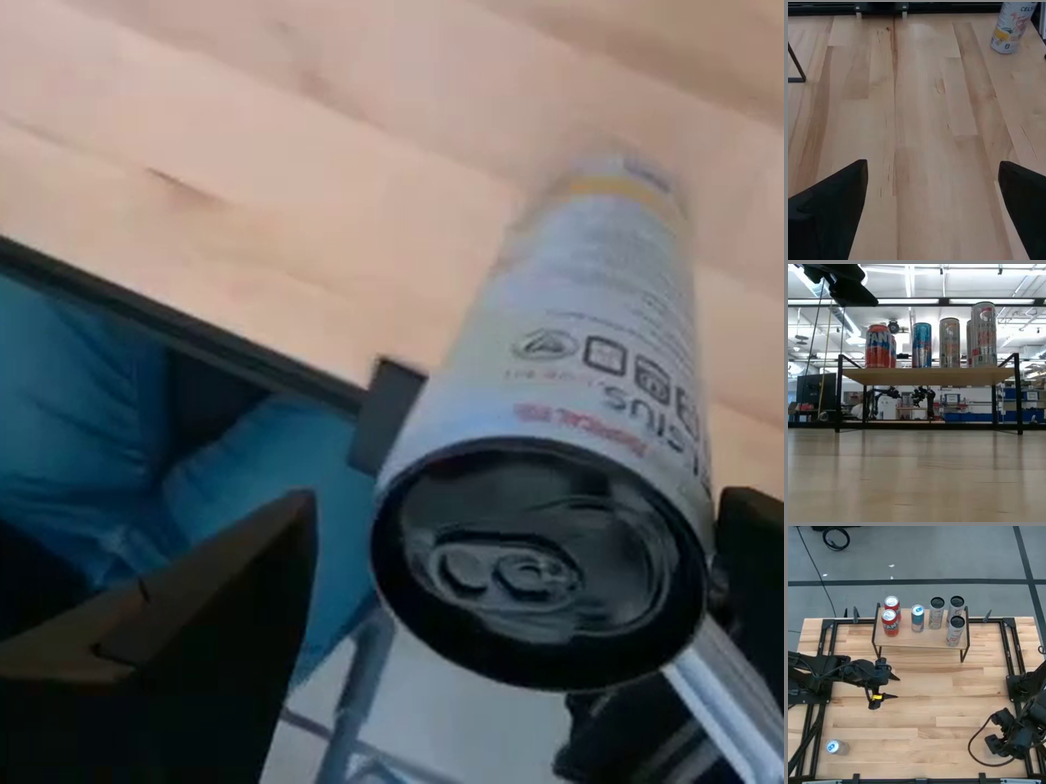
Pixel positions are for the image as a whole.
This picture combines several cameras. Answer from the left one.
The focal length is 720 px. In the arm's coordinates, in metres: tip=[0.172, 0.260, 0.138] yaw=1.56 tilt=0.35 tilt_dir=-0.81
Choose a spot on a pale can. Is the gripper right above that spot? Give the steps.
Pale can: pixel (565, 410)
Spot straight below the gripper: (525, 513)
Error right in the image ~ 0.005 m
Error up in the image ~ 0.019 m
Image right, in the arm's axes = (cos(yaw), sin(yaw)) = (cos(1.56), sin(1.56)) = (0.011, 1.000)
Image up, in the arm's axes = (-sin(yaw), cos(yaw)) = (-1.000, 0.011)
Move = error right * image right + error up * image up = 0.005 * (0.011, 1.000) + 0.019 * (-1.000, 0.011) = (-0.019, 0.005) m
Goal = tip + move = (0.172, 0.260) + (-0.019, 0.005) = (0.153, 0.265) m
Distance to move = sqrt((-0.019)**2 + 0.005**2) = 0.01965 m
Lined up (within 0.02 m)? 0.01965 < 0.02, so yes
